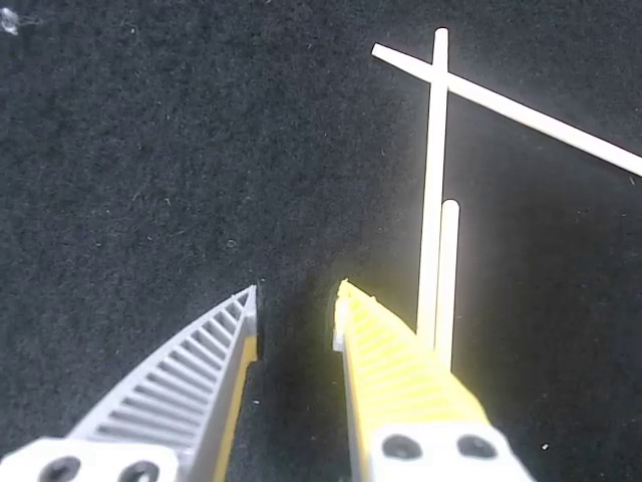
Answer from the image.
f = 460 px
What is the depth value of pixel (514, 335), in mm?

Depth: 150 millimeters.

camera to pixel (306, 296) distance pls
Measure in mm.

Its depth is about 149 millimeters.

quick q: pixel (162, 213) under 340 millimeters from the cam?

Yes.

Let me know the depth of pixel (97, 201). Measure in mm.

Maybe 153 millimeters.

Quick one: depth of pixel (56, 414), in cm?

That's 13.8 centimeters.

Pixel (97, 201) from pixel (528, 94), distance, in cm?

I get 15.8 centimeters.

